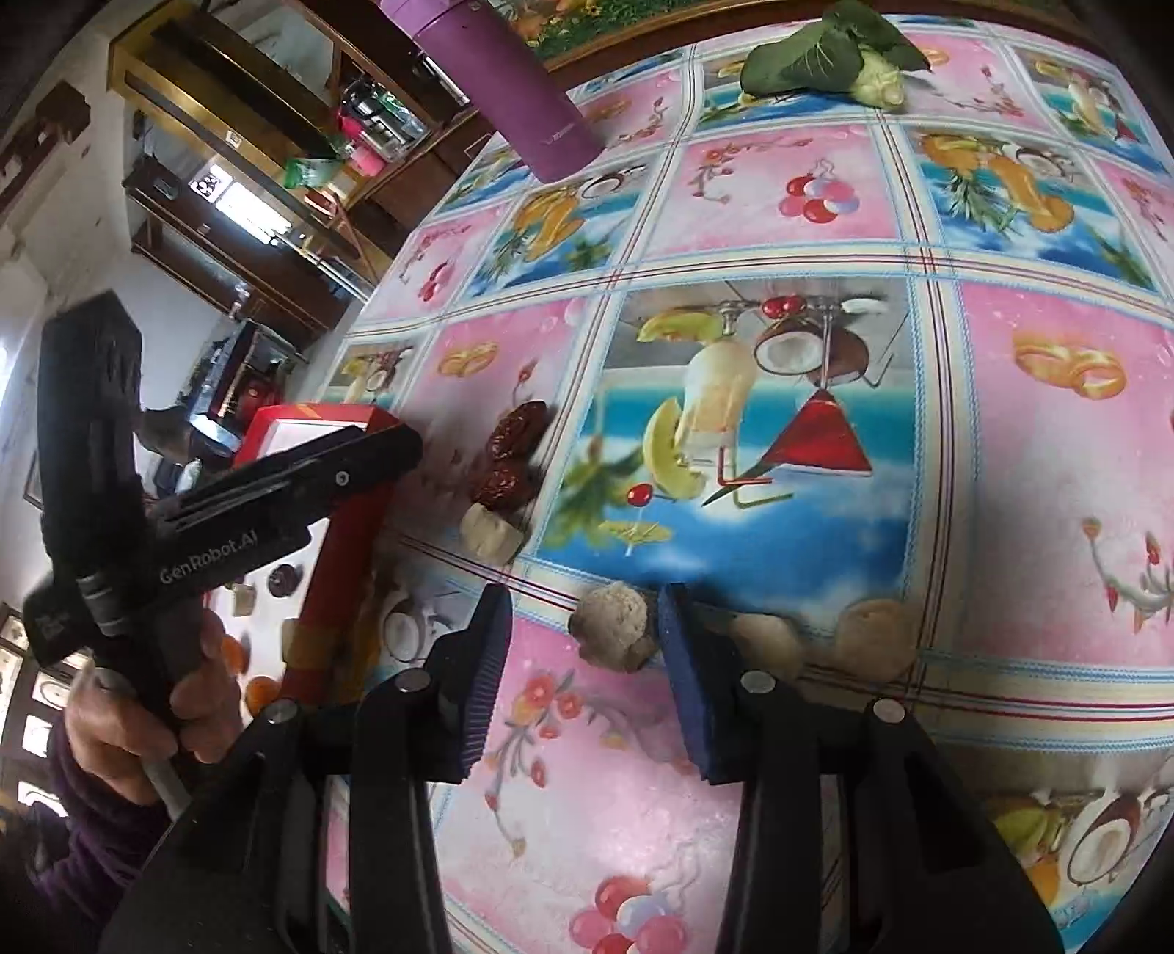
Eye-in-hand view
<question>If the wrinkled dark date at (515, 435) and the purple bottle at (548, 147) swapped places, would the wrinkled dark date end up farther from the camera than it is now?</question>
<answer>Yes.</answer>
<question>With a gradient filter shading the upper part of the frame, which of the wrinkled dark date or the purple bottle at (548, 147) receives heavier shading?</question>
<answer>The purple bottle.</answer>
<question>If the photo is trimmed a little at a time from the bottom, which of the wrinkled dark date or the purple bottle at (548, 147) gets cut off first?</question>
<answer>The wrinkled dark date.</answer>
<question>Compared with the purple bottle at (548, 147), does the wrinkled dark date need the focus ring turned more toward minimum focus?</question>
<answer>Yes.</answer>
